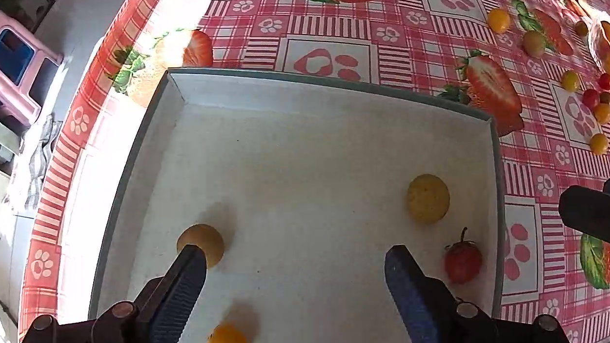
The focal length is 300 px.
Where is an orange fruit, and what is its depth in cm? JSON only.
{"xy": [499, 20], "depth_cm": 20.7}
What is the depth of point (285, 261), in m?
0.16
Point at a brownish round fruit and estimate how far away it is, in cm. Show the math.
Pixel: (203, 236)
Edges: (182, 233), (223, 254)
Size in the image = √((223 − 182)² + (254 − 233)²) = 46 px
Real size ≈ 2.4 cm
Depth = focal length × real size ÷ size in the image = 300 × 2.4 ÷ 46 = 15.7 cm
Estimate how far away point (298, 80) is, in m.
0.17
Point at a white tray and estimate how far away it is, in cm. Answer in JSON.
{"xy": [301, 170], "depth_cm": 17.9}
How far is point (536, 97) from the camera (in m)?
0.19
